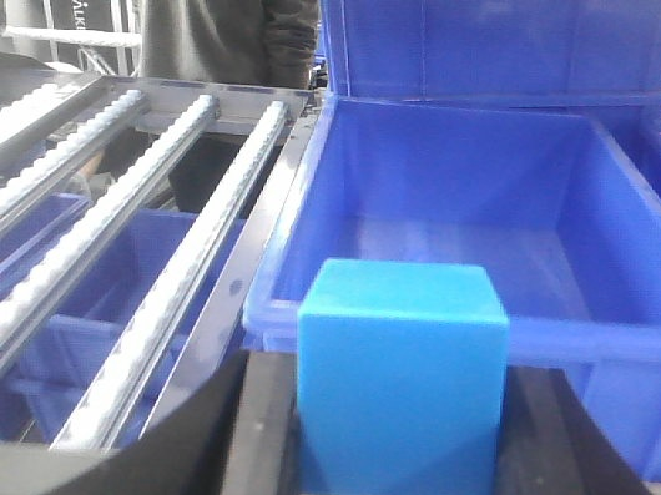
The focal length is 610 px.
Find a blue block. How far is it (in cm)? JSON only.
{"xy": [400, 374], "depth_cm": 9.9}
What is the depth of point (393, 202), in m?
0.86
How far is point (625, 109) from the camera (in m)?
0.83
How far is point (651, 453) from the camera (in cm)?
49.0
